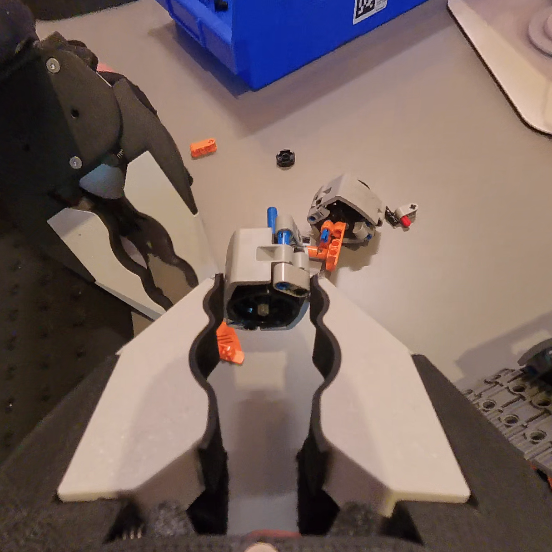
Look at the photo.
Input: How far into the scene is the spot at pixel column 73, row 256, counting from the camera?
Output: 20.5 cm.
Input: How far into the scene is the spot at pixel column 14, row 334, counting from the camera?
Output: 23.7 cm.
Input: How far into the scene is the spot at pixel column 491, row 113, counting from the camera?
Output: 32.5 cm.
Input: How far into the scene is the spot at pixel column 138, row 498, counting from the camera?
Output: 5.8 cm.
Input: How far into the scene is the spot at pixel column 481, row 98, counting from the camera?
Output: 33.5 cm.
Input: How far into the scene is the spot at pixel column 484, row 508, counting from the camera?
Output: 5.8 cm.
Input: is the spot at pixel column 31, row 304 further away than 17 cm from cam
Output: Yep.
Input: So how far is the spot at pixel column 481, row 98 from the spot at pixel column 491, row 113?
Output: 1.9 cm.
